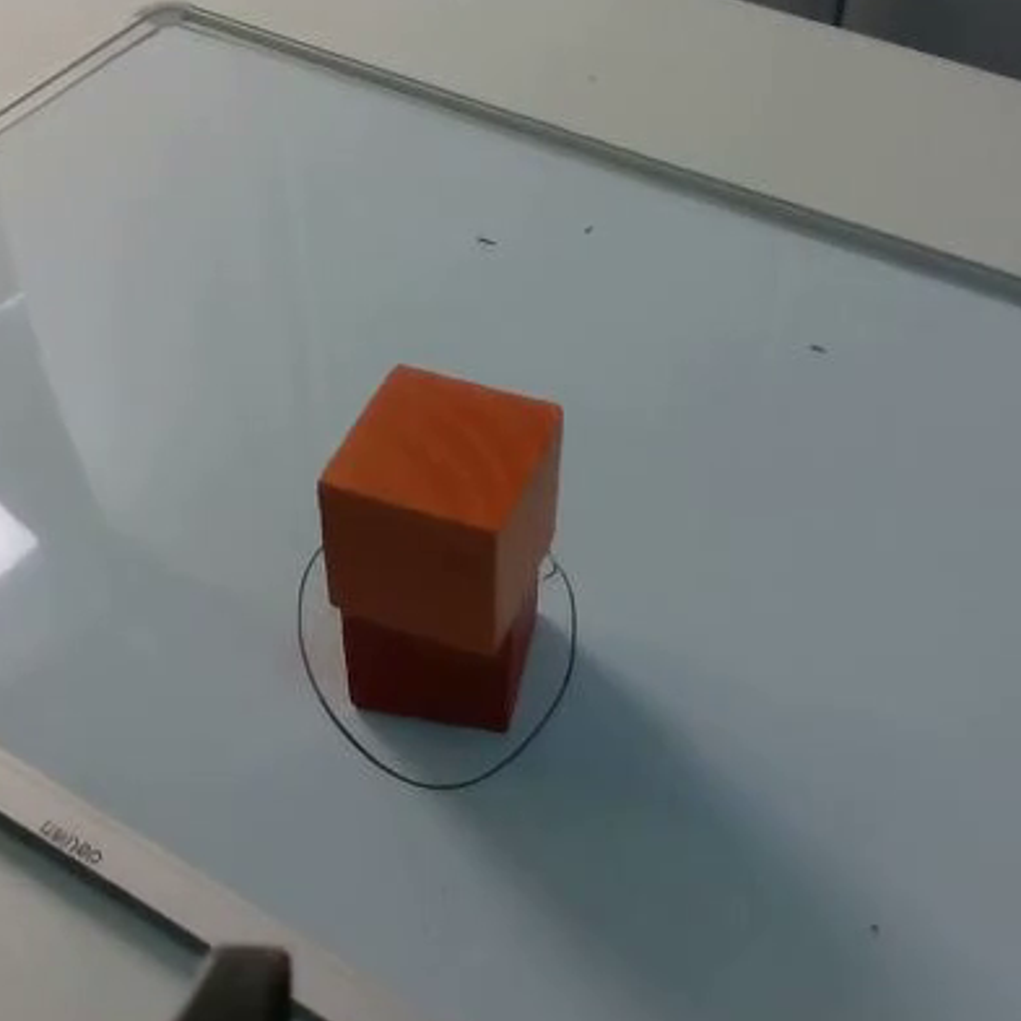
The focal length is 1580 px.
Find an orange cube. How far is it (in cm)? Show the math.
Pixel: (440, 487)
Endpoints: (404, 633), (468, 381)
Apparent span = √((468 − 404)² + (633 − 381)²) = 260 px
Physical span ≈ 6.9 cm
Depth = focal length × physical span ÷ apparent span = 1580 × 6.9 ÷ 260 = 41.9 cm
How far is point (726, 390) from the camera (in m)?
0.566
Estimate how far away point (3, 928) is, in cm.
44.1
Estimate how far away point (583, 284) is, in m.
0.613
